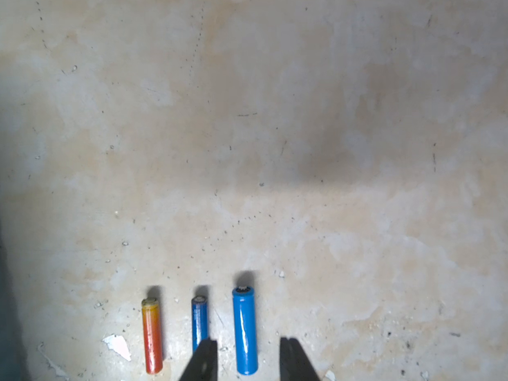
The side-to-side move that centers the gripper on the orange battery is 5.2 cm to the left.
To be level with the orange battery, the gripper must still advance 5.2 cm.
